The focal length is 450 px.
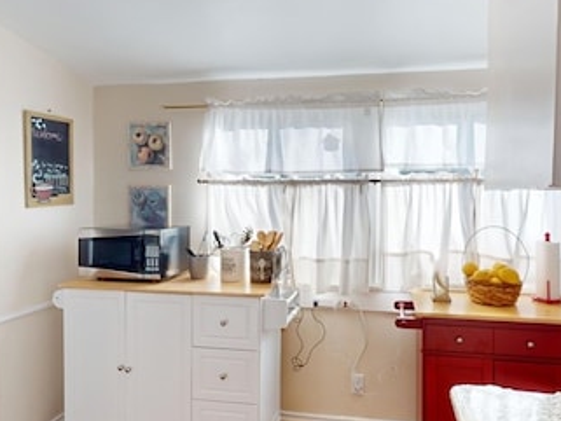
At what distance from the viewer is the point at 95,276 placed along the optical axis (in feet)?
8.13

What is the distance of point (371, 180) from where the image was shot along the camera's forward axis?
2.45m

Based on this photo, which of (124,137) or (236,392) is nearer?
(236,392)

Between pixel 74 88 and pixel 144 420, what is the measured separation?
1.88m

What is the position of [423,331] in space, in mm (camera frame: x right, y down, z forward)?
(649, 540, 1983)

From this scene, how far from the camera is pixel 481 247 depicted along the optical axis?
2.35 m

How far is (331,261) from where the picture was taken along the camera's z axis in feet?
8.34

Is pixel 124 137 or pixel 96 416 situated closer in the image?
pixel 96 416

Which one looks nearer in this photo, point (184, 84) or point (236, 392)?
point (236, 392)

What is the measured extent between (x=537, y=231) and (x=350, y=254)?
3.26 feet

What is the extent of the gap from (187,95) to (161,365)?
1.53 meters

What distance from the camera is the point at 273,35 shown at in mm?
2162

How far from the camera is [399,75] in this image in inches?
96.5

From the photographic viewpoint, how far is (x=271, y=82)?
8.61ft

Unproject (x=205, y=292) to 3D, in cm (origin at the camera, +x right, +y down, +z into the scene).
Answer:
(-35, 39, 217)

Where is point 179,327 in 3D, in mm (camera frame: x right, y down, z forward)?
(-483, 568, 2239)

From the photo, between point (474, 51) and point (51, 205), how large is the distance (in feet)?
7.75

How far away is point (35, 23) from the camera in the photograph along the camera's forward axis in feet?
7.26

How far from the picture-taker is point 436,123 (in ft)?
7.77

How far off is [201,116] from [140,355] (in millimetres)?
1369

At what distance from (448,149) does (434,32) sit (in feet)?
2.04
